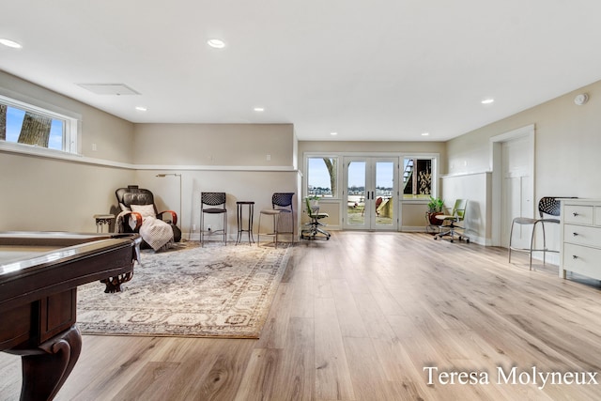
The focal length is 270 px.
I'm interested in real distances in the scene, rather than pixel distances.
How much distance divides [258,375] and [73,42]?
330 cm

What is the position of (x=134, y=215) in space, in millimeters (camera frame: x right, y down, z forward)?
(-2642, 240, 4285)

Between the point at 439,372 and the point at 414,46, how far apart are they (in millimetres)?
2646

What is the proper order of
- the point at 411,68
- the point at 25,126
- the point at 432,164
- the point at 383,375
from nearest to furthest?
the point at 383,375 < the point at 411,68 < the point at 25,126 < the point at 432,164

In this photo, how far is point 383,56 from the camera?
9.02 ft

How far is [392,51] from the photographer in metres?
2.64

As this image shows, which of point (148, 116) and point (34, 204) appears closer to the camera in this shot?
point (34, 204)

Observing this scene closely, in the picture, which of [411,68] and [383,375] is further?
[411,68]

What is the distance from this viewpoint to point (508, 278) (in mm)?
3068

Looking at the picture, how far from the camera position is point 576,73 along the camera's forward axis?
307cm

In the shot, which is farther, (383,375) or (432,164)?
(432,164)

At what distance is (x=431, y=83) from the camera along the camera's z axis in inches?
134

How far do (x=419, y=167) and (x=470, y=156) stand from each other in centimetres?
143

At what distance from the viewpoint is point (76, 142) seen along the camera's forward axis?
165 inches

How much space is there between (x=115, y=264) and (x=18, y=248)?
1.78 feet

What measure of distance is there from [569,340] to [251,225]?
4647mm

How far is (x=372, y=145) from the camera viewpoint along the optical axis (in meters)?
7.26

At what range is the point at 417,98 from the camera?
12.9 feet

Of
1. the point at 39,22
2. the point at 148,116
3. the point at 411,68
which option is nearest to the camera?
the point at 39,22

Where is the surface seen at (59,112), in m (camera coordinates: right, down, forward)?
(-3.50, -1.28, 3.91)

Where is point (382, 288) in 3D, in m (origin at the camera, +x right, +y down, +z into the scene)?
(0.82, 0.88, 2.69)

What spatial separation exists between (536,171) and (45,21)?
618 cm

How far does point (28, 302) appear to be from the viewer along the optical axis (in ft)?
2.43
